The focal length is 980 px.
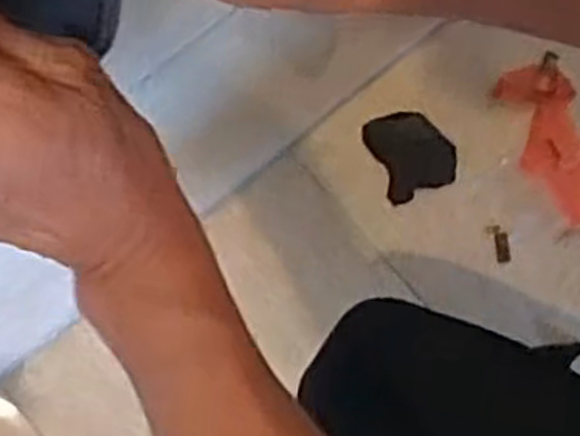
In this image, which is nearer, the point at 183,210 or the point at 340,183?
the point at 183,210

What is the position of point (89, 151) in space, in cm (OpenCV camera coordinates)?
(-6.9, -2.3, 34.4)

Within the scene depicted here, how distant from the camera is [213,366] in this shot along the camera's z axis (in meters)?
0.354

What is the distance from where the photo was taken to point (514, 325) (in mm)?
773

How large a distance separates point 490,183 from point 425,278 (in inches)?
3.69

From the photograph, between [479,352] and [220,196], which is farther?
[220,196]

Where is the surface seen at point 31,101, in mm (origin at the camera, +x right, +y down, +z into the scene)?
(-85, -38, 330)

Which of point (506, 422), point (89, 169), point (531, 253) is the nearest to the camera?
point (89, 169)

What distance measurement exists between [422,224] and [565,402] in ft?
0.992

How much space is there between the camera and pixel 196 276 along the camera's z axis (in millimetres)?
363

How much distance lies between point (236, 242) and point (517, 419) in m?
0.339

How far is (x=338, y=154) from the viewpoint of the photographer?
823mm

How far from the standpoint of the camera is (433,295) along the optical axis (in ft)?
2.573

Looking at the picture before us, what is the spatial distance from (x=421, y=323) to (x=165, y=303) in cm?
23.9

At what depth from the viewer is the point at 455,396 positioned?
52.1 centimetres

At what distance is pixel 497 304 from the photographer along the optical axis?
2.547 ft

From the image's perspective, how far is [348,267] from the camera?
0.795 meters

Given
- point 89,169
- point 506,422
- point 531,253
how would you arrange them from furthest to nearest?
point 531,253
point 506,422
point 89,169

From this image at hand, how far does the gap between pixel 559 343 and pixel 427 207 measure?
6.01 inches

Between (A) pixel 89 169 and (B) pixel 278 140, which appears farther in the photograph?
(B) pixel 278 140

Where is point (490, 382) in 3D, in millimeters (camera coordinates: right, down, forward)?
(110, 90, 531)

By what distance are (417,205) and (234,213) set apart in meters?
0.150

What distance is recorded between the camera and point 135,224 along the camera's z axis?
0.356 metres
